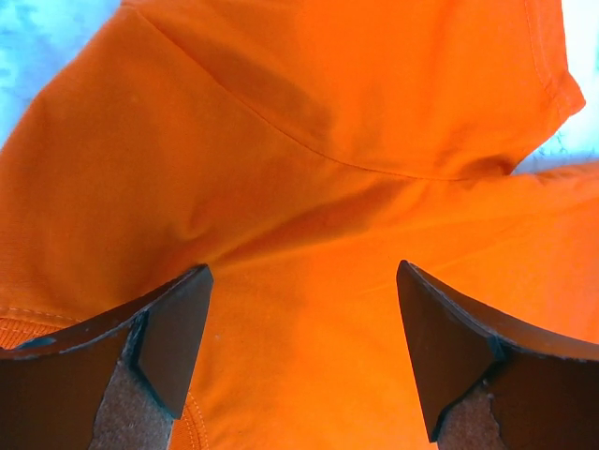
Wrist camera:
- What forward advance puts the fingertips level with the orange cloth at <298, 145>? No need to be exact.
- 4 cm
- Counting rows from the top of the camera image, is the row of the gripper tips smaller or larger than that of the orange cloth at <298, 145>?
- larger
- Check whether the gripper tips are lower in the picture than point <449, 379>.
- no
